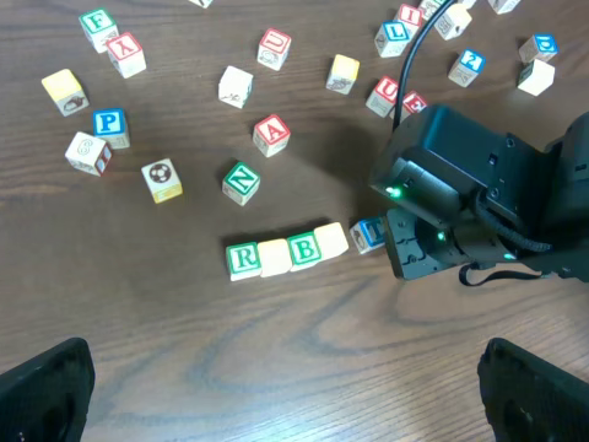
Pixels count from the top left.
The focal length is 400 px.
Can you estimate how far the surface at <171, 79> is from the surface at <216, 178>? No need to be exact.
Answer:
About 0.14 metres.
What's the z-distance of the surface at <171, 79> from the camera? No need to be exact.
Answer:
About 0.47 metres.
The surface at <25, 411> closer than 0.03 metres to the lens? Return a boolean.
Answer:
False
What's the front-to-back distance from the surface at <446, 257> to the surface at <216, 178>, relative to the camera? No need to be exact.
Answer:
About 0.11 metres.
